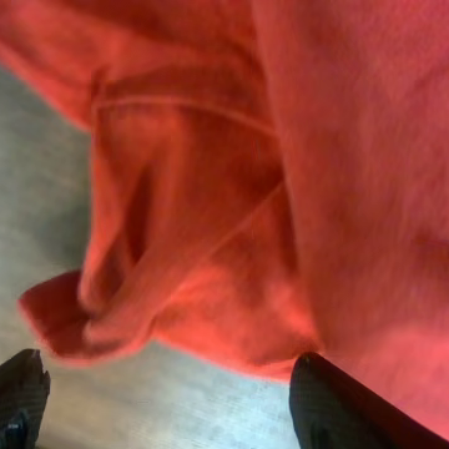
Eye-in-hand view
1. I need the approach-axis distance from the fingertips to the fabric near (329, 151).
0.8 inches
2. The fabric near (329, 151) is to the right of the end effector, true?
yep
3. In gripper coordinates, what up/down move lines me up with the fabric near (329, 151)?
up: 1.9 inches
